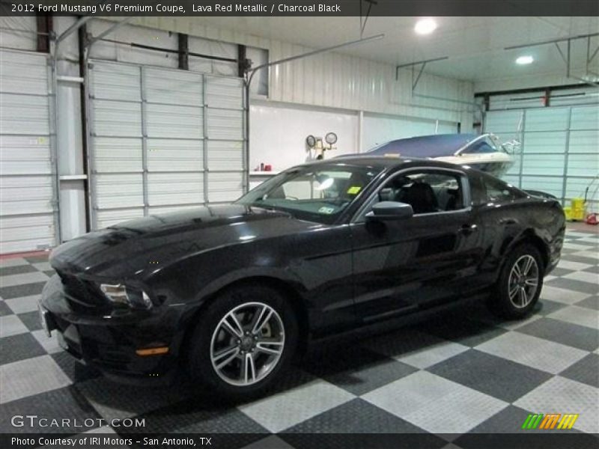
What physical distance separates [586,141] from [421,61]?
17.2ft

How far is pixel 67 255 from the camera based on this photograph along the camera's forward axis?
261 cm

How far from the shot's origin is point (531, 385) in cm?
280

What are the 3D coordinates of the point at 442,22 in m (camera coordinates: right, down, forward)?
(2.62, -3.70, 8.34)

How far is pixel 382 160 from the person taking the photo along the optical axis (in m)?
3.37

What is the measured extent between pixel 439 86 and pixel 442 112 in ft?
2.68

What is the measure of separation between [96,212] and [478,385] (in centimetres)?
687

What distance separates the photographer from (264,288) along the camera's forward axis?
2492 mm

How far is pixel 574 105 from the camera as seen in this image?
13.1 m

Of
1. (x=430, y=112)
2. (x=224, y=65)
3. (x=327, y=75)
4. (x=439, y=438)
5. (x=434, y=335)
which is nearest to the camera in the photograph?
(x=439, y=438)

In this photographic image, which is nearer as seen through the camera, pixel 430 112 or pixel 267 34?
pixel 267 34

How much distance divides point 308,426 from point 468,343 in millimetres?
1675

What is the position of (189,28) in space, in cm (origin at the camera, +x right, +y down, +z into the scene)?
(-205, -363, 847)

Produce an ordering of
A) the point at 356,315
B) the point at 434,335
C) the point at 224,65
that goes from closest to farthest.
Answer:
the point at 356,315
the point at 434,335
the point at 224,65

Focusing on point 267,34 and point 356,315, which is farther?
point 267,34

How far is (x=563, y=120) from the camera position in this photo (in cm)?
1309

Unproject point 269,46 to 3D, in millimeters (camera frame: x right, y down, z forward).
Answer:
(-630, -3801, 9727)

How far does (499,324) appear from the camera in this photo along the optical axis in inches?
153

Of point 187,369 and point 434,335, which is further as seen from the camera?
point 434,335

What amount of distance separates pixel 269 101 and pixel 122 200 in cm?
383

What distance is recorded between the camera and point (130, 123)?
8000 millimetres

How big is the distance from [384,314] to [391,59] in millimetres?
10190

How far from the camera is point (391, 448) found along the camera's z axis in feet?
7.06
